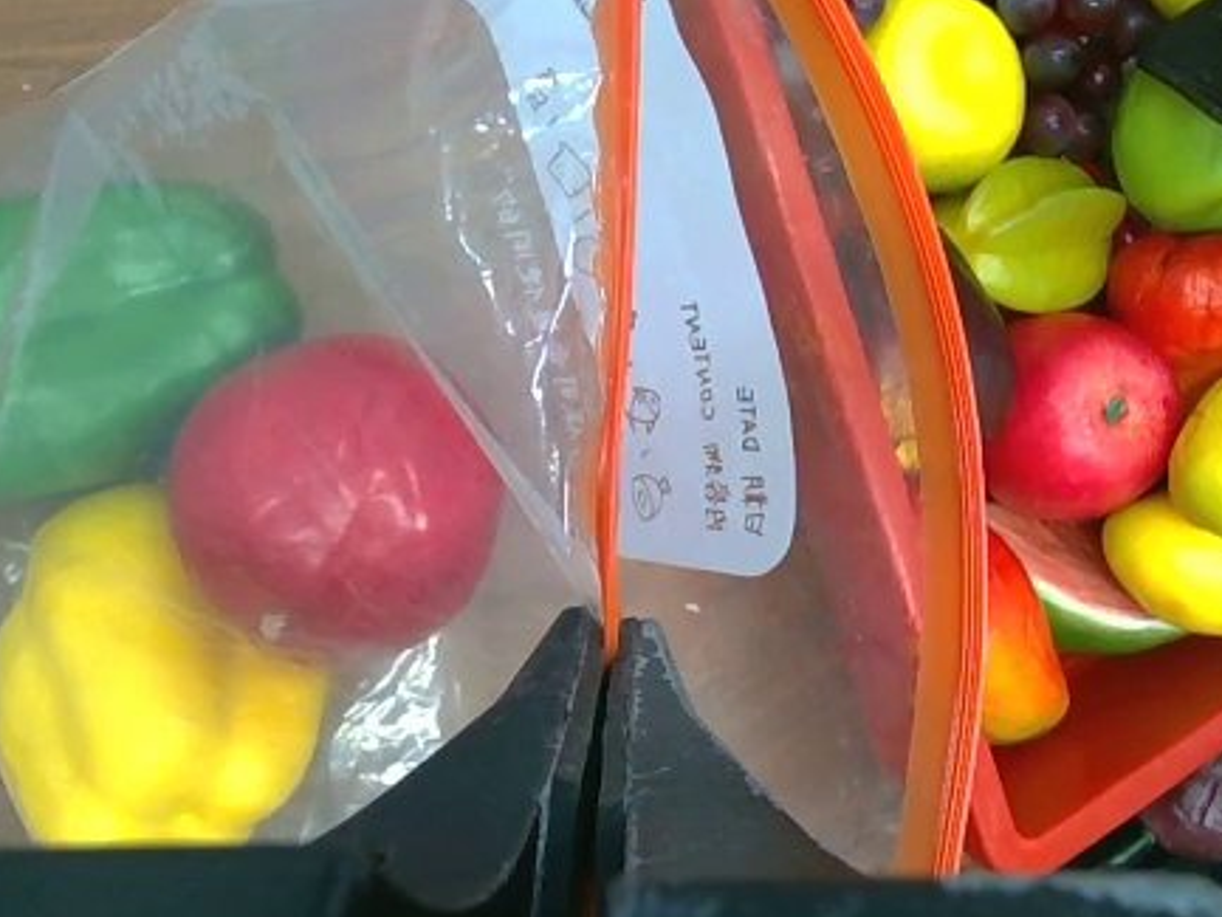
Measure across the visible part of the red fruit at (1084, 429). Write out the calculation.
Physical span ~ 7.3 cm
Opposite edges: (1067, 521), (1105, 319)
Apparent span = sqrt((1105 - 1067)**2 + (521 - 319)**2) = 206 px
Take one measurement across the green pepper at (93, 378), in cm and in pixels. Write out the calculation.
Physical span ~ 6.8 cm
Opposite edges: (67, 217), (111, 482)
Apparent span = sqrt((111 - 67)**2 + (482 - 217)**2) = 269 px
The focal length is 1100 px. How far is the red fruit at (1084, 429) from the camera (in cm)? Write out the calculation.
Depth = focal length * physical span / apparent span = 1100 * 7.3 / 206 = 39.0 cm
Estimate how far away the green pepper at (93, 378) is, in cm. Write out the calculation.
Depth = focal length * physical span / apparent span = 1100 * 6.8 / 269 = 27.8 cm
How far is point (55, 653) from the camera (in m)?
0.24
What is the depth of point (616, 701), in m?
0.11
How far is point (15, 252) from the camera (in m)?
0.27
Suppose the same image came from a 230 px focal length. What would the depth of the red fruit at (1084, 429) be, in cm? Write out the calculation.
Depth = focal length * physical span / apparent span = 230 * 7.3 / 206 = 8.2 cm
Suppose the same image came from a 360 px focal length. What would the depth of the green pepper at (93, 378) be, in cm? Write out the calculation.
Depth = focal length * physical span / apparent span = 360 * 6.8 / 269 = 9.1 cm
